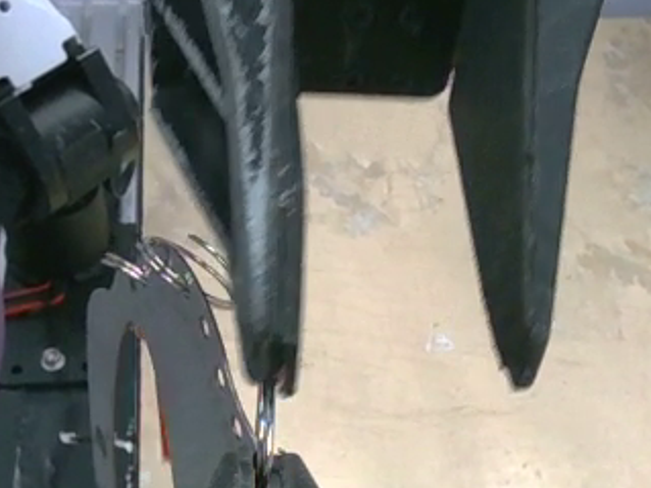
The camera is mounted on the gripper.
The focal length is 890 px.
1. Depth check: is the spot at pixel (82, 64) in front of the spot at pixel (586, 141) from the camera's point of view?
(A) Yes (B) No
(A) Yes
2. How far does the camera sit from the spot at pixel (572, 372)?
(A) 35.6 cm (B) 53.2 cm
(B) 53.2 cm
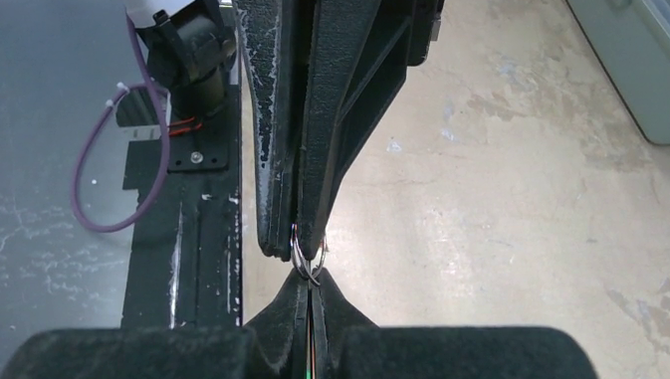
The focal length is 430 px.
3. Depth check: is the spot at pixel (223, 264) in front of the spot at pixel (600, 93) from the camera's point of view?
(A) No (B) Yes
(B) Yes
4. How far does the camera sit from the spot at pixel (444, 314)?
(A) 19.3 cm (B) 8.8 cm (C) 42.2 cm
(C) 42.2 cm
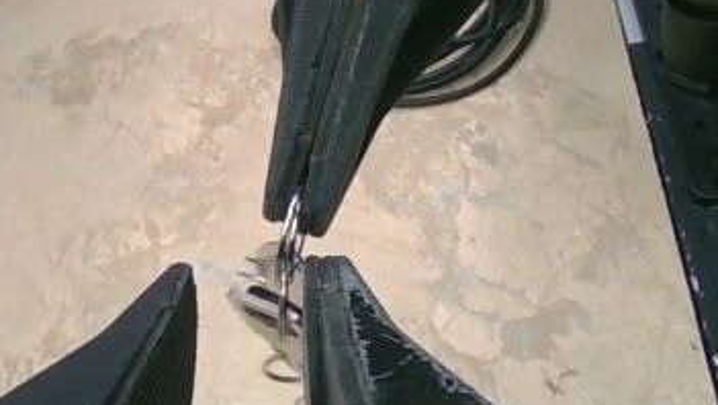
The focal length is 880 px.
5. Depth check: is the spot at pixel (107, 389) in front of the spot at pixel (158, 150) from the camera's point of view?
(A) No (B) Yes
(B) Yes
6. How far does the camera sit from the spot at pixel (641, 283)?
(A) 47.7 cm (B) 21.8 cm
(A) 47.7 cm
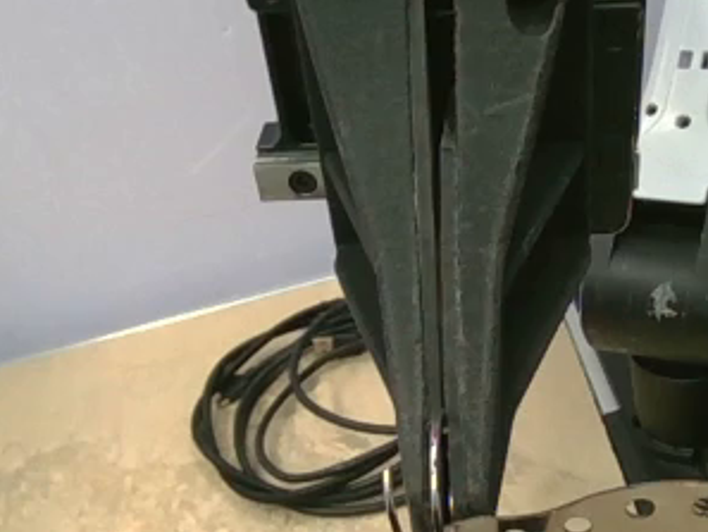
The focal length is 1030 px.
7. Depth check: is the spot at pixel (604, 311) in front of the spot at pixel (477, 261) from the camera's point of view?
(A) No (B) Yes
(A) No
8. How far does the camera sit from the spot at pixel (292, 17)?
(A) 19.5 cm (B) 127.7 cm (C) 36.5 cm (D) 68.2 cm
(A) 19.5 cm
